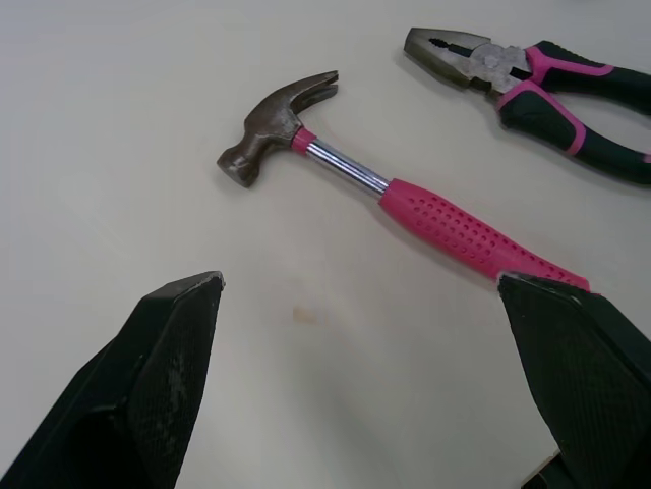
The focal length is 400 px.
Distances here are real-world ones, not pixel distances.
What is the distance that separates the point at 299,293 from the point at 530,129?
14.0cm

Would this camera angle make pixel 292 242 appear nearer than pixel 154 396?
No

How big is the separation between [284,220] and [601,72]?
0.561ft

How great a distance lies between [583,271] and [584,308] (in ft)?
0.458

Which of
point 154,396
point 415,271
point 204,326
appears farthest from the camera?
point 415,271

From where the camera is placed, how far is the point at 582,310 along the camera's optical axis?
2.76 inches

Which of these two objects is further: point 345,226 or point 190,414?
point 345,226

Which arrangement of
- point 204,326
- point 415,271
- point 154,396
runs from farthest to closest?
point 415,271 > point 204,326 > point 154,396

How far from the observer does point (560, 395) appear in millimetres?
76

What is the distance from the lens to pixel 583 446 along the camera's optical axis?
6.9 centimetres

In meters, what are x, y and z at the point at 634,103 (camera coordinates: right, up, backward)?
(0.152, 0.071, -0.197)

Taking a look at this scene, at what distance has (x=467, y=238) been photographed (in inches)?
7.16

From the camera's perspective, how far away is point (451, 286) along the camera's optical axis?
0.191 m

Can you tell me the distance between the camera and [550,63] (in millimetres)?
196

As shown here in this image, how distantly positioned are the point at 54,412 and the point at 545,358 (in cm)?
8.7

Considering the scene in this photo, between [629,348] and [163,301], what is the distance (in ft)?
0.256

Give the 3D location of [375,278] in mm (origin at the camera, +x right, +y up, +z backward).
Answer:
(23, -15, -194)

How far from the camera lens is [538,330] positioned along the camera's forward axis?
84mm

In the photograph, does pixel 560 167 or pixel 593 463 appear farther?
pixel 560 167

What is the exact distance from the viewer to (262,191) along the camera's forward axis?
206 mm

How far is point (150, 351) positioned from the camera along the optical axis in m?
0.062

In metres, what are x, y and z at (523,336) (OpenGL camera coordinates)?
(0.044, -0.020, -0.091)

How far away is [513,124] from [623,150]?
0.167 feet
